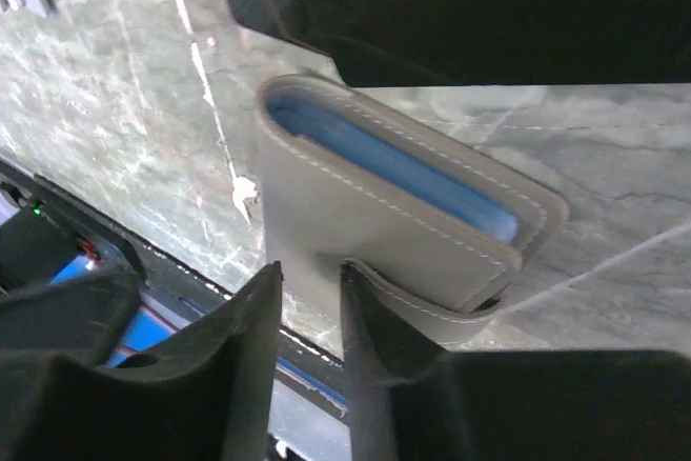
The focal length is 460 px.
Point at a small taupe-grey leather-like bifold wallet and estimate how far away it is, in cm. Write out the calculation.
Pixel: (392, 201)
Opposite edges: (262, 165), (506, 285)
Size in the image = sqrt((506 - 262)**2 + (285 - 165)**2) = 272 px
Physical size ~ 7.2 cm
Depth = focal length * physical size / size in the image = 460 * 7.2 / 272 = 12.2 cm
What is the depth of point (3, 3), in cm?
17.1
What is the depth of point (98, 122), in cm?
22.5
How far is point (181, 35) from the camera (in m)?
0.137
